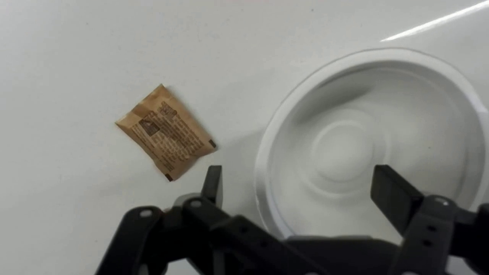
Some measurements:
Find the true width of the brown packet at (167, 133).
61 mm

